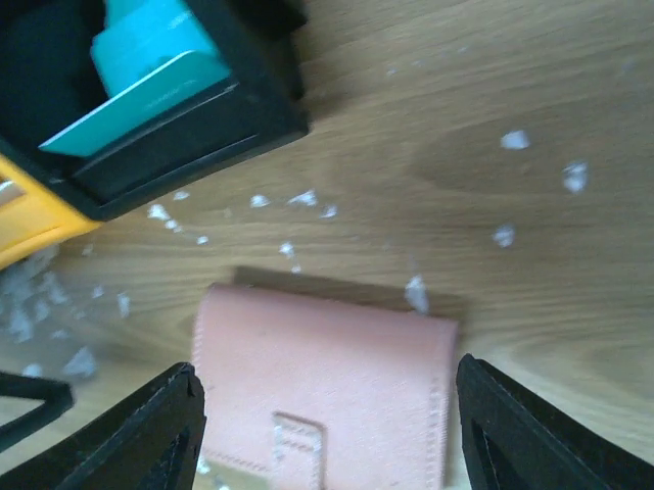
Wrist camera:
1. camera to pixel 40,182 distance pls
Approximately 6.5 in.
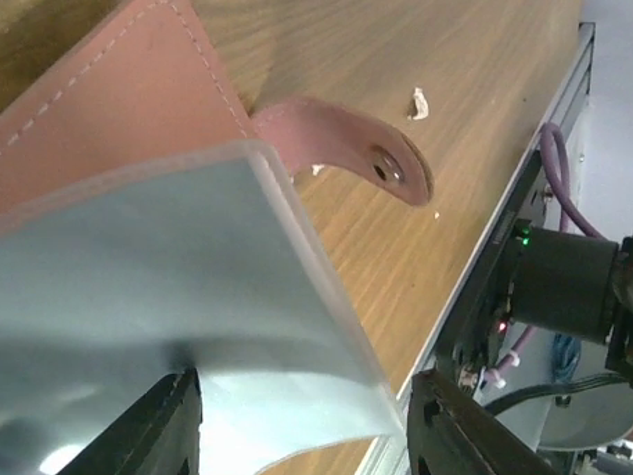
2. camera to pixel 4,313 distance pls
Approximately 2.8 in.
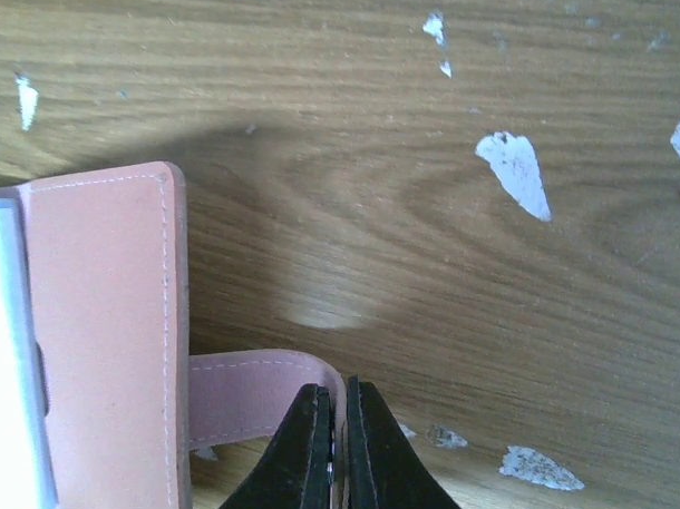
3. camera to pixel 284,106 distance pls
Approximately 4.3 in.
